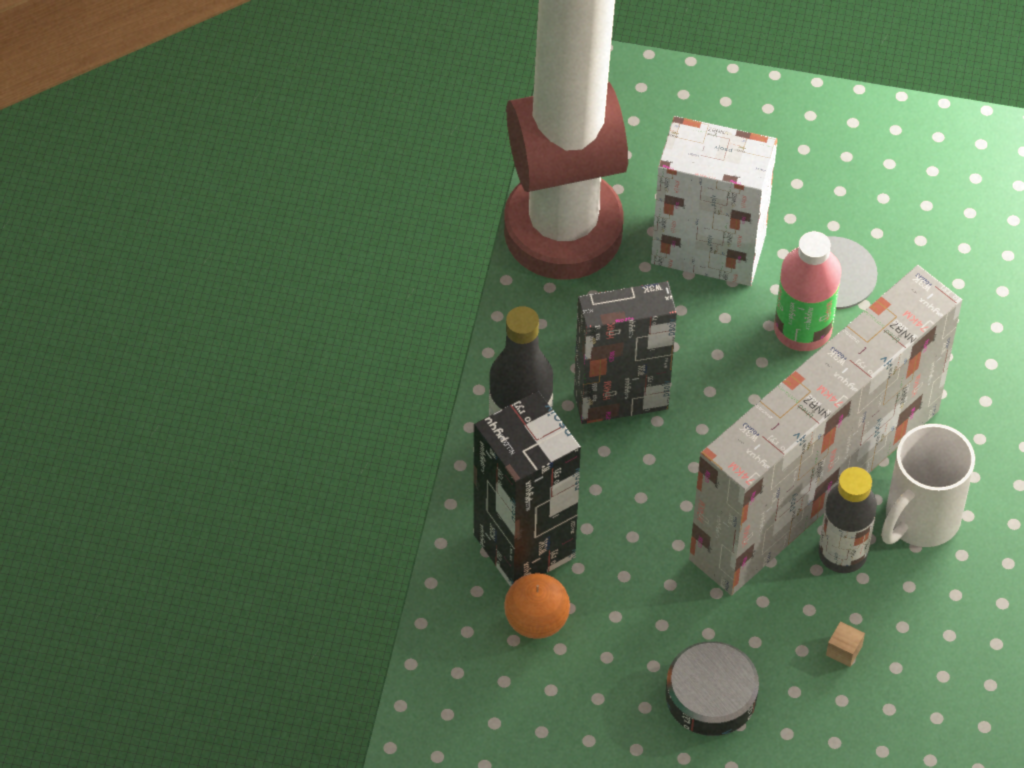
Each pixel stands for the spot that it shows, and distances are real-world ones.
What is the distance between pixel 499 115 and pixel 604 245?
105.7cm

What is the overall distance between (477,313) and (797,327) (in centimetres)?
31.9

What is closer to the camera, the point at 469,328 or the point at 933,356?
the point at 933,356

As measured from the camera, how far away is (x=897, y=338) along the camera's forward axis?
3.242 m

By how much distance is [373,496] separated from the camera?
4211 millimetres

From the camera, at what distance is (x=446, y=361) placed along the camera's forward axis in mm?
4317

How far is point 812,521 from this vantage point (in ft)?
11.009

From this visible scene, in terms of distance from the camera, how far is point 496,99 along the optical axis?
4537mm

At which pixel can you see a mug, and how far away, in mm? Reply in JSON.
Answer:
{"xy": [928, 486], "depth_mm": 3261}

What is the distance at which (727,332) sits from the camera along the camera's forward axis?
347.9cm

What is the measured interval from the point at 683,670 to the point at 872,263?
20.58 inches

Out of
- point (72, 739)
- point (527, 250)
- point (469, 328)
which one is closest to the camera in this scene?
point (527, 250)

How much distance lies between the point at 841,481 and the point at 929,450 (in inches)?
5.48

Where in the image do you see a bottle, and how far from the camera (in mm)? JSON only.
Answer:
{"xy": [807, 294], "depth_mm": 3385}

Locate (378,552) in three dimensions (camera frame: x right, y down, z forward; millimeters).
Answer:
(-159, 201, 4169)

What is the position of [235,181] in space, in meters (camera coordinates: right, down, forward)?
(-0.352, -0.258, 4.462)

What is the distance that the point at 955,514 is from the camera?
3.313 meters

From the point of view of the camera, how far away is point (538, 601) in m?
3.248

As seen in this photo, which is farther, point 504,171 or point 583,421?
point 504,171
